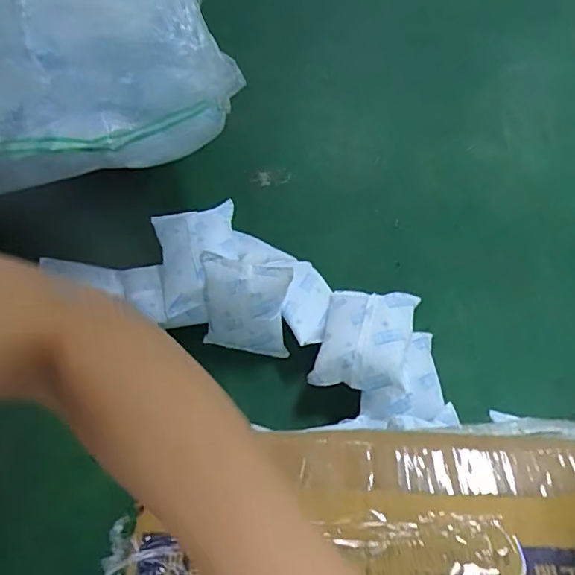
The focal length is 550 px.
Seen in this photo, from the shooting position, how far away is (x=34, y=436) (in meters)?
0.66

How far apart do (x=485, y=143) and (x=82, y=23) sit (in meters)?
0.98

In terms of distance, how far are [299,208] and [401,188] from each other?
539mm

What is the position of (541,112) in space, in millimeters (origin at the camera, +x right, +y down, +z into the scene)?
(637, -437, 1367)

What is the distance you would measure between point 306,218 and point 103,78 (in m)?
0.39

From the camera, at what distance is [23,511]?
0.64 m

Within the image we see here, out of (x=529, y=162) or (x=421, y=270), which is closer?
(x=421, y=270)

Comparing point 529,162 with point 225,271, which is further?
point 529,162

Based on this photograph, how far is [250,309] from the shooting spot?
2.260 ft

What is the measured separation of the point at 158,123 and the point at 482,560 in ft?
1.85

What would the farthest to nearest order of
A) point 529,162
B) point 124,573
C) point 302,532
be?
point 529,162 → point 124,573 → point 302,532

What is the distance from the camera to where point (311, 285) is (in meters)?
0.77

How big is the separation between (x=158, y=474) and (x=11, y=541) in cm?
50.4

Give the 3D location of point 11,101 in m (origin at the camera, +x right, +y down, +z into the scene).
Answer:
(-0.309, -0.208, 0.611)

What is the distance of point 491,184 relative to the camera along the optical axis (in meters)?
1.36

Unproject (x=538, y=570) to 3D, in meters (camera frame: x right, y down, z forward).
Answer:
(0.152, 0.171, 0.330)

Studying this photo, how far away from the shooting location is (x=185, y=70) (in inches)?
26.49

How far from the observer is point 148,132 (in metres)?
0.66

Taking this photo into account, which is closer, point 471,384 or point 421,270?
point 471,384

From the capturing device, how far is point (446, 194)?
1.40m

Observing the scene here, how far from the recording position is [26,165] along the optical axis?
0.64 metres

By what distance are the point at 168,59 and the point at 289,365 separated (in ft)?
1.37

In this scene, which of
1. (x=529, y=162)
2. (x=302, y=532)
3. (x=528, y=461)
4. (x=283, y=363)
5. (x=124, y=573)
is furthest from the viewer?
(x=529, y=162)
